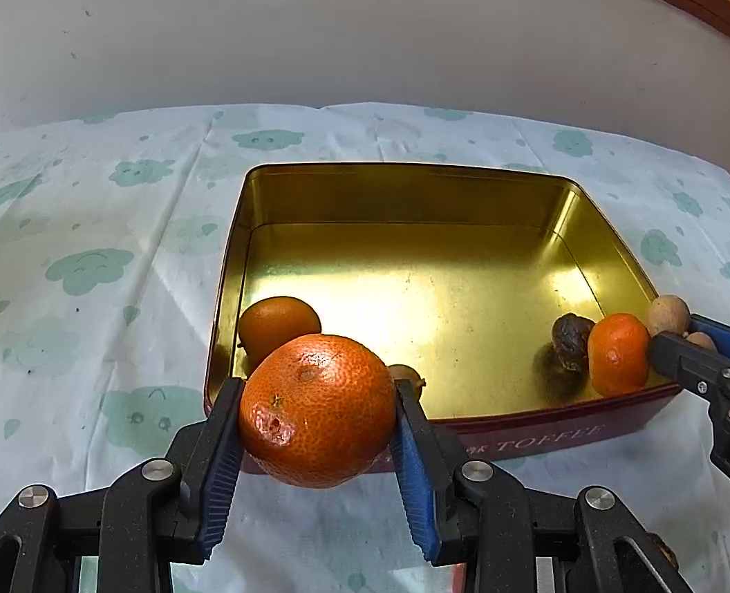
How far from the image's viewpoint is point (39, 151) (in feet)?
1.169

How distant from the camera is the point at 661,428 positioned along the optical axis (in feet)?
0.661

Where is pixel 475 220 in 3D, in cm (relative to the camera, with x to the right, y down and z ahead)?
(8.3, -5.5, 30.6)

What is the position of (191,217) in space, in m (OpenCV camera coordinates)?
(-0.128, -0.058, 0.292)

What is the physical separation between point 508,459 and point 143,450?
17.5 cm

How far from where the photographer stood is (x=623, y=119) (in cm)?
58.2

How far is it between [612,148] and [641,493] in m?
0.426

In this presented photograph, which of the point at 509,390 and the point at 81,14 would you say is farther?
the point at 81,14

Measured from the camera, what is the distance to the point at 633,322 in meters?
0.175

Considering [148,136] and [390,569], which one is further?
[148,136]

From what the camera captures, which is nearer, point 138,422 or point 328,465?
point 328,465

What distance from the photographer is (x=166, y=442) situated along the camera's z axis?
0.177m

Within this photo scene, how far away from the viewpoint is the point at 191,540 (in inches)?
2.44

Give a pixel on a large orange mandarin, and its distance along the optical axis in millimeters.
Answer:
(317, 410), 94 millimeters

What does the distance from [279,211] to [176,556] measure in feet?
0.805

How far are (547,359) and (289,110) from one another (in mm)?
351

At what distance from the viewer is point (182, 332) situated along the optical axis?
0.222 meters

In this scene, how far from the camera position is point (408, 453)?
0.307 ft
